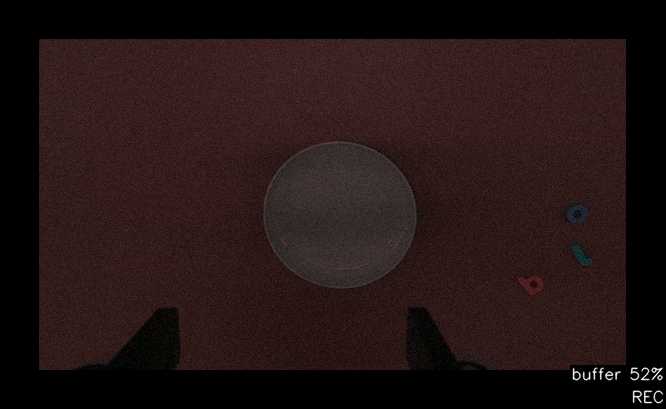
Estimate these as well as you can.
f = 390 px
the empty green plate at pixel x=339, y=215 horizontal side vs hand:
right
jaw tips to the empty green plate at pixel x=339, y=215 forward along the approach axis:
0.357 m
